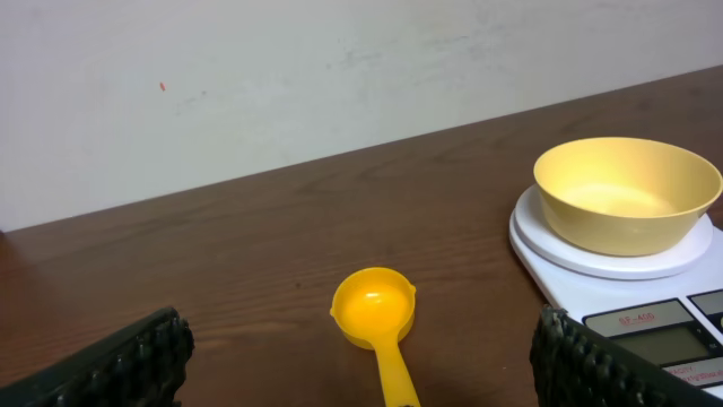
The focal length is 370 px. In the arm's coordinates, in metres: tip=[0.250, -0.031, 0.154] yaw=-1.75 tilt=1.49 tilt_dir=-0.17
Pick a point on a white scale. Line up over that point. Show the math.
White scale: pixel (646, 299)
Spot straight below the gripper: below the picture
Offset right in the picture ~ 0.173 m
Offset up in the picture ~ 0.117 m
Picture right, in the arm's axes = (cos(yaw), sin(yaw)) = (cos(-1.75), sin(-1.75)) = (-0.178, -0.984)
Picture up, in the arm's axes = (-sin(yaw), cos(yaw)) = (0.984, -0.178)
Move = offset right * picture right + offset up * picture up = 0.173 * (-0.178, -0.984) + 0.117 * (0.984, -0.178) = (0.084, -0.191) m
Goal = tip + move = (0.250, -0.031) + (0.084, -0.191) = (0.334, -0.222) m
Length of the move = sqrt(0.084**2 + (-0.191)**2) = 0.209 m
Lined up to begin with (within 0.02 m)? 0.209 >= 0.02, so no
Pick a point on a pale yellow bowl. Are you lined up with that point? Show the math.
Pale yellow bowl: pixel (628, 188)
Spot straight below the gripper: below the picture
Offset right in the picture ~ 0.213 m
Offset up in the picture ~ 0.212 m
Picture right, in the arm's axes = (cos(yaw), sin(yaw)) = (cos(-1.75), sin(-1.75)) = (-0.178, -0.984)
Picture up, in the arm's axes = (-sin(yaw), cos(yaw)) = (0.984, -0.178)
Move = offset right * picture right + offset up * picture up = 0.213 * (-0.178, -0.984) + 0.212 * (0.984, -0.178) = (0.171, -0.247) m
Goal = tip + move = (0.250, -0.031) + (0.171, -0.247) = (0.421, -0.278) m
Length of the move = sqrt(0.171**2 + (-0.247)**2) = 0.300 m
Lined up (within 0.02 m)? 0.300 >= 0.02, so no
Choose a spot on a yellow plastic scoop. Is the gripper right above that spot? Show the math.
Yellow plastic scoop: pixel (373, 305)
Spot straight below the gripper: below the picture
Offset right in the picture ~ -0.019 m
Offset up in the picture ~ 0.157 m
Picture right, in the arm's axes = (cos(yaw), sin(yaw)) = (cos(-1.75), sin(-1.75)) = (-0.178, -0.984)
Picture up, in the arm's axes = (-sin(yaw), cos(yaw)) = (0.984, -0.178)
Move = offset right * picture right + offset up * picture up = -0.019 * (-0.178, -0.984) + 0.157 * (0.984, -0.178) = (0.158, -0.009) m
Goal = tip + move = (0.250, -0.031) + (0.158, -0.009) = (0.408, -0.040) m
Length of the move = sqrt(0.158**2 + (-0.009)**2) = 0.158 m
Lined up (within 0.02 m)? 0.158 >= 0.02, so no
